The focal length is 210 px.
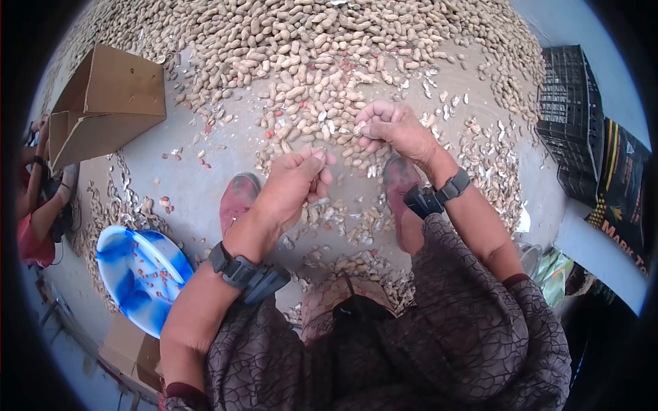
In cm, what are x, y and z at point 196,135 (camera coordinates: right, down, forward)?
(-30.5, -15.3, 36.5)

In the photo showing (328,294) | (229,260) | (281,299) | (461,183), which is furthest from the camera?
(281,299)

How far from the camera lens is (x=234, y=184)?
1.267 ft

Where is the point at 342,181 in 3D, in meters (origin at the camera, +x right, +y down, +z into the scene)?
(0.012, -0.052, 0.450)

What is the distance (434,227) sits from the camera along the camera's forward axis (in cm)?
24.5

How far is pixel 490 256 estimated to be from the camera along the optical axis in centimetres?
24.6

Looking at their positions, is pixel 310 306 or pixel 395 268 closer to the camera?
pixel 310 306

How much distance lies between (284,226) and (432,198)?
202mm

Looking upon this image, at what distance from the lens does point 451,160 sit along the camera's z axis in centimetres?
25.5

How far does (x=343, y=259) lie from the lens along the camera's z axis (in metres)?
0.507

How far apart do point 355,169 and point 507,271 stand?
1.145 ft

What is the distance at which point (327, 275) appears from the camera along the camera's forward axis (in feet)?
1.687

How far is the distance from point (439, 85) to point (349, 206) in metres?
0.372

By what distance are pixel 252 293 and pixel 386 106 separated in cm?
30.5

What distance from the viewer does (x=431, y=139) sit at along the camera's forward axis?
9.99 inches

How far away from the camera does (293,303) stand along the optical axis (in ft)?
1.765

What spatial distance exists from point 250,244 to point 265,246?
0.077ft

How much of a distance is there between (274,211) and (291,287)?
0.375 m

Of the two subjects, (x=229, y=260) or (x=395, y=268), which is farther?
(x=395, y=268)

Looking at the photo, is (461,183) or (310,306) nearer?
(461,183)

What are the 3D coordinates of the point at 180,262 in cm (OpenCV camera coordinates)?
(-38.5, 13.8, 40.0)

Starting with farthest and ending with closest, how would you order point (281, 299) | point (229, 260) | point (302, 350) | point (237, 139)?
point (281, 299)
point (237, 139)
point (302, 350)
point (229, 260)

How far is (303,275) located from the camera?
0.509 metres
